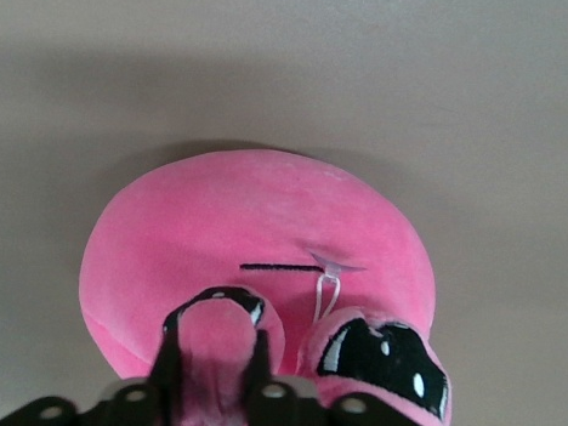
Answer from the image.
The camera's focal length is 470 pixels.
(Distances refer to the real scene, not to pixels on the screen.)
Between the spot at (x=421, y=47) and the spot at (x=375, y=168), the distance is 7.8 centimeters.
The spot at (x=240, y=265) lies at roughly 23.4 centimeters from the camera.
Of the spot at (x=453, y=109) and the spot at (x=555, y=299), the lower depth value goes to the spot at (x=453, y=109).
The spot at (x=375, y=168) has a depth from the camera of 30.7 centimeters.
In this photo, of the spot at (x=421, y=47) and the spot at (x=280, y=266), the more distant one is the spot at (x=421, y=47).
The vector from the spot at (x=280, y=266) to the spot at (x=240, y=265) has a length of 2.0 centimeters.
